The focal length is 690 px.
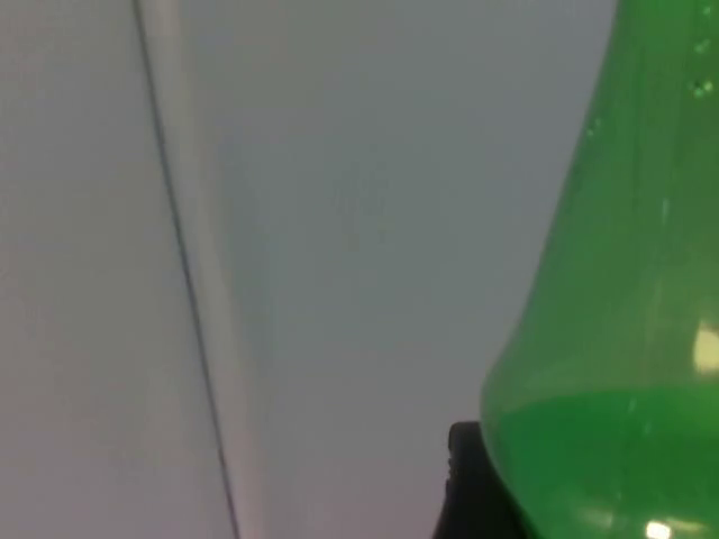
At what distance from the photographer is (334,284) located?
0.376m

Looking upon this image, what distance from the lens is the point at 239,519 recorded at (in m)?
0.371

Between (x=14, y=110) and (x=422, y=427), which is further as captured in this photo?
(x=422, y=427)

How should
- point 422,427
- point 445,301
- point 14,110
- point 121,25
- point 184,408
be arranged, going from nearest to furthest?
point 14,110 < point 121,25 < point 184,408 < point 445,301 < point 422,427

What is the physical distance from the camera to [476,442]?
10.9 cm

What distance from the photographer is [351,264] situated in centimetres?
36.8

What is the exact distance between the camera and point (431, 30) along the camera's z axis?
30.5cm

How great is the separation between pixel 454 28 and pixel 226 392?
0.680ft

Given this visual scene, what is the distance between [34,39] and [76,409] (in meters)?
0.156

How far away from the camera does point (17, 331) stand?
0.289 metres

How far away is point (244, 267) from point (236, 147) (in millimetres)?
61

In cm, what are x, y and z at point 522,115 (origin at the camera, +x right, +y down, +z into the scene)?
(7.3, -7.7, 32.0)

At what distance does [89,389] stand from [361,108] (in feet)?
0.585

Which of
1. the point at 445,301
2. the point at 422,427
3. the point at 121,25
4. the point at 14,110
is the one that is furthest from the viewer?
the point at 422,427

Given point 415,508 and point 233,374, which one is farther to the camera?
point 415,508

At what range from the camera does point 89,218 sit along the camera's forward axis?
300 millimetres

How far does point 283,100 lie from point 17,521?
0.720 feet

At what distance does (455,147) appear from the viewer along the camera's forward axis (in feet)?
1.087

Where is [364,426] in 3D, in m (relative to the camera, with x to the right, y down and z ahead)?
(0.000, 0.087, 0.414)

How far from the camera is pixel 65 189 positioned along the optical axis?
29.2cm

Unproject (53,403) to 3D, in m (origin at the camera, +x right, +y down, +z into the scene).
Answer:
(-0.134, 0.053, 0.301)

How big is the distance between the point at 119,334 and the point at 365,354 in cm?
13.9

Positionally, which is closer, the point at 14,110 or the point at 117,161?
the point at 14,110
